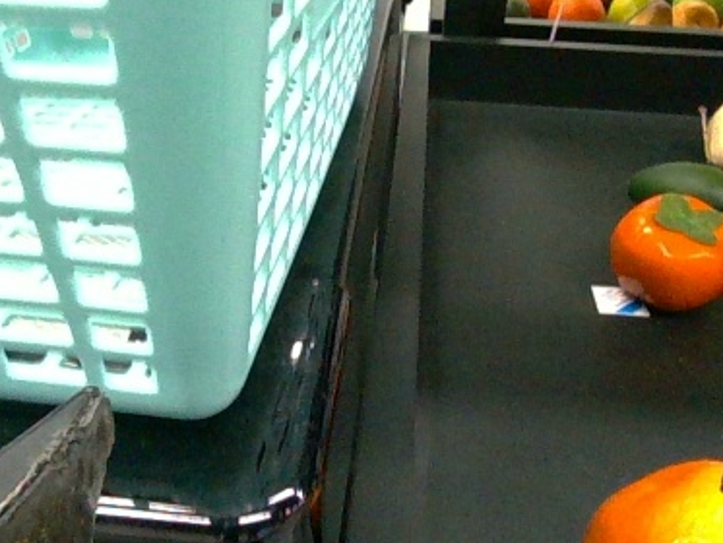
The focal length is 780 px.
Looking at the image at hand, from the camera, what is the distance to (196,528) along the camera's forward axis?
0.18 m

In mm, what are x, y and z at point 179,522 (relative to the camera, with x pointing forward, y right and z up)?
(180, -43, -59)

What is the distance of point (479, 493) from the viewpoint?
413 mm

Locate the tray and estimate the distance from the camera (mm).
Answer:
(20, 74), 138 mm

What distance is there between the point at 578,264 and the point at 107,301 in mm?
498

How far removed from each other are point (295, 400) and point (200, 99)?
0.321 feet

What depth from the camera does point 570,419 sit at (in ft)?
1.53

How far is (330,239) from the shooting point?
29.3 centimetres

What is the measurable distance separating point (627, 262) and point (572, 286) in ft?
0.19

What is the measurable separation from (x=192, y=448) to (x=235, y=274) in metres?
0.06

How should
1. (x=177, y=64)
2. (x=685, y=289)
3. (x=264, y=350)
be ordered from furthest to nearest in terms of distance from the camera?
1. (x=685, y=289)
2. (x=264, y=350)
3. (x=177, y=64)

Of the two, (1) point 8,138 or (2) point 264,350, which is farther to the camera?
(2) point 264,350

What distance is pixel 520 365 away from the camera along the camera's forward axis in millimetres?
511

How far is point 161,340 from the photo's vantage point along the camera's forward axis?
177 millimetres

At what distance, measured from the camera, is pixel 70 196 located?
6.28 inches

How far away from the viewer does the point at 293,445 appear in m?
0.20

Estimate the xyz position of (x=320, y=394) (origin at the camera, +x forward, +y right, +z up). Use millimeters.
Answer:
(216, -11, -34)

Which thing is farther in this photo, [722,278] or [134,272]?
[722,278]
